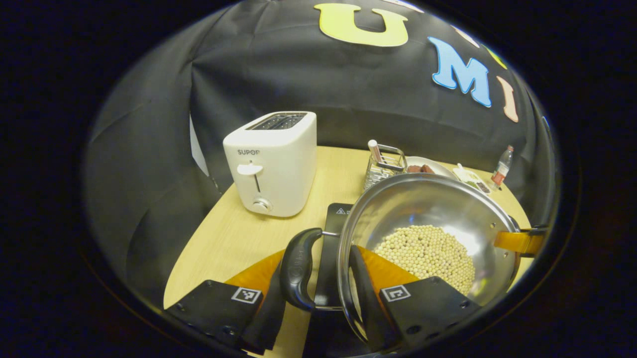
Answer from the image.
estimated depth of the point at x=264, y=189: 10.1 in
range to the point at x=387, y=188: 7.8 in
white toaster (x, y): x=271, y=161
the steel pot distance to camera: 8.8 in
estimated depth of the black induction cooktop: 9.7 in
